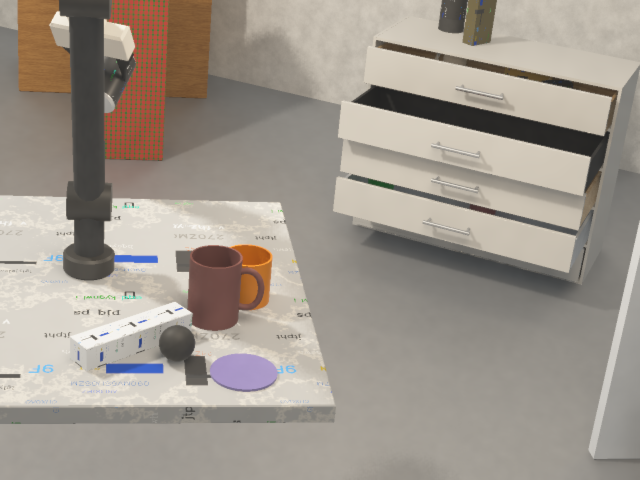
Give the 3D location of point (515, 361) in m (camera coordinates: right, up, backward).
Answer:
(0.494, -0.307, -3.087)

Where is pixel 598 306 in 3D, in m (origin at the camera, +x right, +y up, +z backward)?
(0.776, -0.185, -3.403)

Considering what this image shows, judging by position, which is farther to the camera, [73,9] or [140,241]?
[140,241]

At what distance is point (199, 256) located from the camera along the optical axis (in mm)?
1881

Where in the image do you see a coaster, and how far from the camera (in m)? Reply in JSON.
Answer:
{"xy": [243, 372], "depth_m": 1.756}

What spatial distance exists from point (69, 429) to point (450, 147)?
1.269 metres

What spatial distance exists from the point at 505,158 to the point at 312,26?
1.659m

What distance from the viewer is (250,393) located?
1.716 m

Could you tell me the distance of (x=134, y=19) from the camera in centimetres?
384.1

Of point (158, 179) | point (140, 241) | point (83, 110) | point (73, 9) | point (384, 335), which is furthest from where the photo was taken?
point (158, 179)

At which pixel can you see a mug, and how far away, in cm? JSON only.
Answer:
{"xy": [218, 287], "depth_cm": 183.2}

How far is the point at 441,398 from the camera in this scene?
289.9 cm

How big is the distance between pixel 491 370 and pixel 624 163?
1.609 metres

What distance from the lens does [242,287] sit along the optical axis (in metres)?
1.912

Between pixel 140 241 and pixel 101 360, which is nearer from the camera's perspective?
pixel 101 360

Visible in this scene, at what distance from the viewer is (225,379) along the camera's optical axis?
5.692 ft

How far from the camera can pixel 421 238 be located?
365.7 centimetres

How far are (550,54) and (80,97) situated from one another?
2.006 m

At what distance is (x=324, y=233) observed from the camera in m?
3.670
